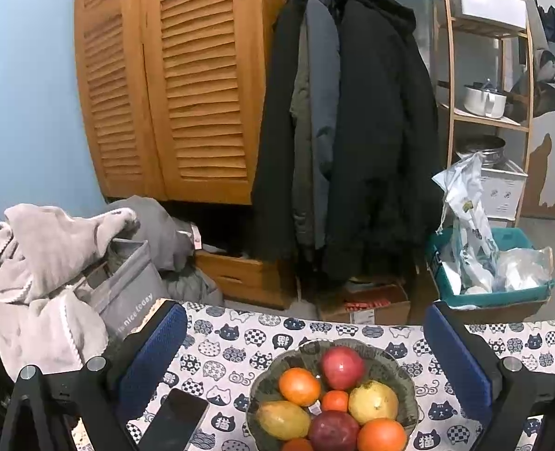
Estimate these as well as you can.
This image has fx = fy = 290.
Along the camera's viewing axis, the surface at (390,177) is 59.5 cm out.
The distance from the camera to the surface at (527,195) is 131.5 cm.
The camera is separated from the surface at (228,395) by 41.4 cm.
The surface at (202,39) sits 62.4 cm from the camera.
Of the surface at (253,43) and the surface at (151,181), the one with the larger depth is the surface at (151,181).
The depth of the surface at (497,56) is 71.2 cm.
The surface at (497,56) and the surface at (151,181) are 138.0 cm apart.
